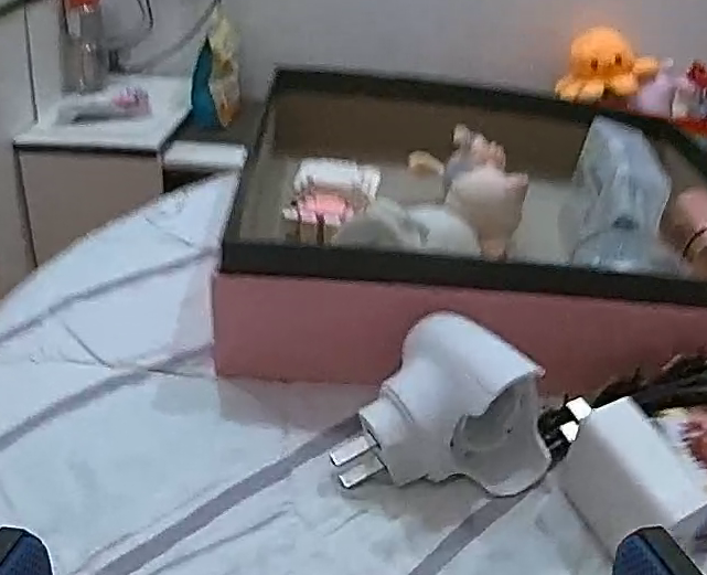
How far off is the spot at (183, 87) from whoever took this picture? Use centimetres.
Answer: about 139.0 centimetres
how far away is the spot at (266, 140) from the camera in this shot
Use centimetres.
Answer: about 38.0 centimetres
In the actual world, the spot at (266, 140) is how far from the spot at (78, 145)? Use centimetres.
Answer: about 92.2 centimetres
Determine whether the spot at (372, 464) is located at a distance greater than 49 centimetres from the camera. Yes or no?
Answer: no
